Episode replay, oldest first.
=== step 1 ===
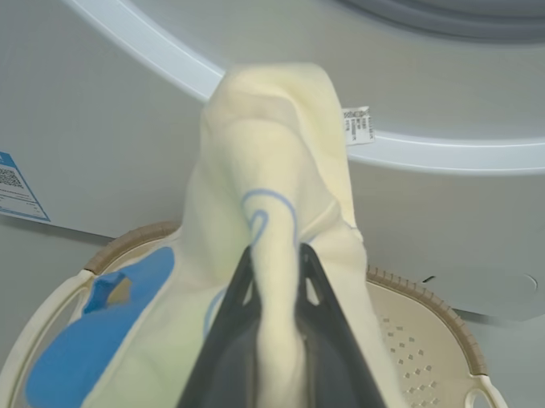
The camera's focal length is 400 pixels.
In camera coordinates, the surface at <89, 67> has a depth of 20.5 centimetres.
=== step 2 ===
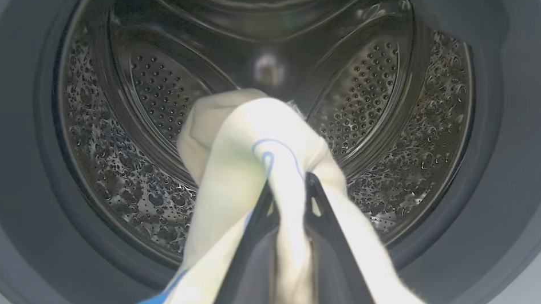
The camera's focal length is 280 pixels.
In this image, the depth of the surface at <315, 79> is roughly 45.8 centimetres.
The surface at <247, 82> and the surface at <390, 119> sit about 26.1 centimetres from each other.
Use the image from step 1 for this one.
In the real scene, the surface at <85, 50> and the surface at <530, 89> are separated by 23.7 centimetres, point to point.
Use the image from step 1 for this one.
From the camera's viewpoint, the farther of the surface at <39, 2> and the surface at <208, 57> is the surface at <208, 57>.
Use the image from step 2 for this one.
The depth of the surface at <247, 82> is 45.1 centimetres.
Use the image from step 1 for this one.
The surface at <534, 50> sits 19.0 centimetres from the camera.
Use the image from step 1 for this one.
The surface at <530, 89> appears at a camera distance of 20.7 centimetres.
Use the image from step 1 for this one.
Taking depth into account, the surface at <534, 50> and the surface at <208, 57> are 16.8 centimetres apart.
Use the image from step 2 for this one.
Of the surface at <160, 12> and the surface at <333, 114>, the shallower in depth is the surface at <160, 12>.
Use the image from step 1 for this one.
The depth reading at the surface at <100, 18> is 18.2 centimetres.
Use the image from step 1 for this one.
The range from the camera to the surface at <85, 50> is 19.7 centimetres.
